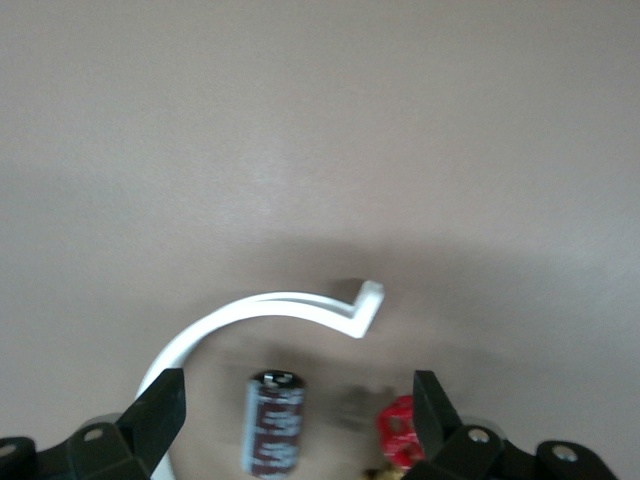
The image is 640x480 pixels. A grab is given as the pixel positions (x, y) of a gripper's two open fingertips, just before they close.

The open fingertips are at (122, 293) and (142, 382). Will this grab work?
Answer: No

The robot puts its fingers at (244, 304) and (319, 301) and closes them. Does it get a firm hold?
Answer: No

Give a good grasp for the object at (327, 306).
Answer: [[253, 275], [266, 331]]

